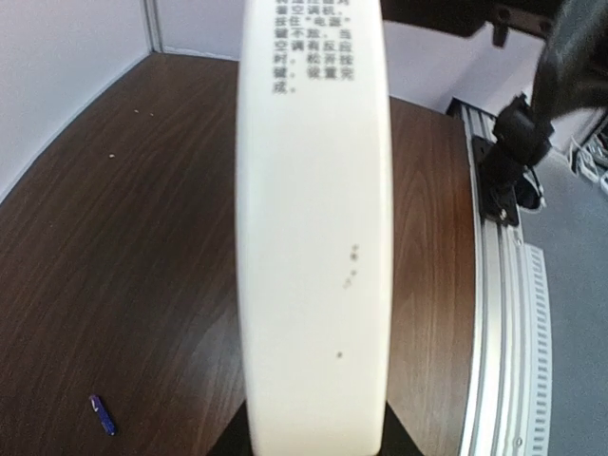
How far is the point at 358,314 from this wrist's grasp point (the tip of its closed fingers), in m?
0.055

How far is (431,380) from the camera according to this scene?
293mm

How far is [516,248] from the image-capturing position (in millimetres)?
397

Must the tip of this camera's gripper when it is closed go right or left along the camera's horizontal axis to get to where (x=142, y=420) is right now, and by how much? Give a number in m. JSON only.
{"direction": "left", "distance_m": 0.161}

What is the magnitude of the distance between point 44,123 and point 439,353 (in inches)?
27.89

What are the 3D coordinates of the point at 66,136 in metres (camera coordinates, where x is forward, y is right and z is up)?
(0.425, -0.430, 0.177)

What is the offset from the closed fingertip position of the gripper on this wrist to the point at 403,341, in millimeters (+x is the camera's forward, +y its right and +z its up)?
(221, 94, -55)

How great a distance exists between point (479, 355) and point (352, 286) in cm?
33.7

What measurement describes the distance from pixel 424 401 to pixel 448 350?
0.064 m

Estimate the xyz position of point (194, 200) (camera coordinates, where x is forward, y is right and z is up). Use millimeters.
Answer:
(380, -148, 46)

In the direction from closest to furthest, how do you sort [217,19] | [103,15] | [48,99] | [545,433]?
[545,433] < [48,99] < [103,15] < [217,19]

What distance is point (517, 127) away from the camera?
0.356 meters

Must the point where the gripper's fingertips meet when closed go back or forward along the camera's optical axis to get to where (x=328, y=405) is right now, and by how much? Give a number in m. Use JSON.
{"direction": "back", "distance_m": 0.037}

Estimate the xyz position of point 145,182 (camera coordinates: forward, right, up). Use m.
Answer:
(0.388, -0.225, 0.074)

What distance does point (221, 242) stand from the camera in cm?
35.3

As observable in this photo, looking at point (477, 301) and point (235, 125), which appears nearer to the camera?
point (477, 301)

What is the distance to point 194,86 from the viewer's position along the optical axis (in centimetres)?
51.9

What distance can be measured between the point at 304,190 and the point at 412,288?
32.4 centimetres

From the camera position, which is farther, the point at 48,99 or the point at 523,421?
the point at 48,99

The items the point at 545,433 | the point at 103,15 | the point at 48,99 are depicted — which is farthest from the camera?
the point at 103,15

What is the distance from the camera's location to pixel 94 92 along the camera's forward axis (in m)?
0.504

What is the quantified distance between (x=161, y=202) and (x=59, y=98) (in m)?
0.353

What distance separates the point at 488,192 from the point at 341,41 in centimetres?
47.0

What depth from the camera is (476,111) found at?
587 mm

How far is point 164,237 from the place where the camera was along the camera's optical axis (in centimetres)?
34.8

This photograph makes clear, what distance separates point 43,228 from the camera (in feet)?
1.081

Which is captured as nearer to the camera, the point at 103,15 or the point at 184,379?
the point at 184,379
